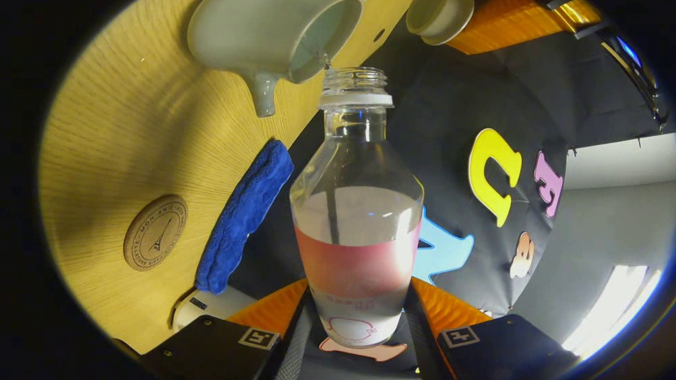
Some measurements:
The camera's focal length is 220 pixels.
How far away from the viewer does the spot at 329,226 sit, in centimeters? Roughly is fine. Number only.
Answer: 8
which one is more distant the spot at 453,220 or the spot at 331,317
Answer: spot at 453,220
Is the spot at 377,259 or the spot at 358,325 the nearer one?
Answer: spot at 377,259
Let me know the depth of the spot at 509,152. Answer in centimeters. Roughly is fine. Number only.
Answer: 61
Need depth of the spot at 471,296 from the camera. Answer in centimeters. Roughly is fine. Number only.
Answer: 59
